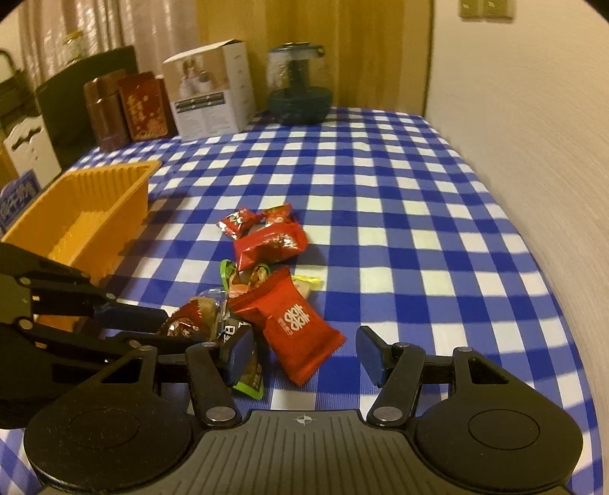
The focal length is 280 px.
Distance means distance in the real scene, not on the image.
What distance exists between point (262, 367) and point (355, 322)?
0.075 m

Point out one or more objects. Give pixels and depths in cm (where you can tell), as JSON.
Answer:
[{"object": "white box", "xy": [209, 95], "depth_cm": 44.7}, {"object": "glass jar", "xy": [299, 90]}, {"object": "big red packet", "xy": [293, 328], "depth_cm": 17.6}]

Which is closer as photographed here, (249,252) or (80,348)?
(80,348)

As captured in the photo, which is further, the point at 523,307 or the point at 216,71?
the point at 216,71

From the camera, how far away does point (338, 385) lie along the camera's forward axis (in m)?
0.173

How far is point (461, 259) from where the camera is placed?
245mm

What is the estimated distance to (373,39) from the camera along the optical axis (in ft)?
1.494

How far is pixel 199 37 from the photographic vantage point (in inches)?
17.96

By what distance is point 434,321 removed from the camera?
201mm

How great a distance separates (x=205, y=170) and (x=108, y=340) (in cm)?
34.6

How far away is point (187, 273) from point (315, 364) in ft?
0.485

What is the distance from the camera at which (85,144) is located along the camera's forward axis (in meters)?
0.713

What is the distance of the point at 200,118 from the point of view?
19.01 inches

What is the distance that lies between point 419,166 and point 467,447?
1.338 feet

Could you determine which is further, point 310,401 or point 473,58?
point 473,58

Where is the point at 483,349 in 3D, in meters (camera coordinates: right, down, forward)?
(0.137, 0.065, 0.178)

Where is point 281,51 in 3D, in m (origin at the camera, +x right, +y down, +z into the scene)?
(-0.040, -0.381, 0.406)

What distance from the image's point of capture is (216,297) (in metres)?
0.220
